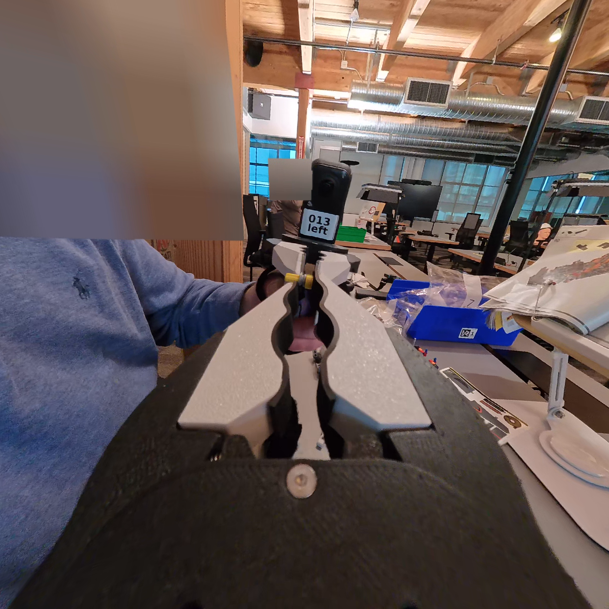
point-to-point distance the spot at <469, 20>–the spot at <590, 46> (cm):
155
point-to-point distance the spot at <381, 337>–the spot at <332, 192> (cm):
22
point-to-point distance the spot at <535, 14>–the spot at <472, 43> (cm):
137
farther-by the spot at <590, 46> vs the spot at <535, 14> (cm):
57
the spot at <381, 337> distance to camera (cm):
9
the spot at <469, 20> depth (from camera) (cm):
336
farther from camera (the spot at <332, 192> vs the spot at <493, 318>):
spot at <493, 318>
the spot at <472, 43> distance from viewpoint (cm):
379
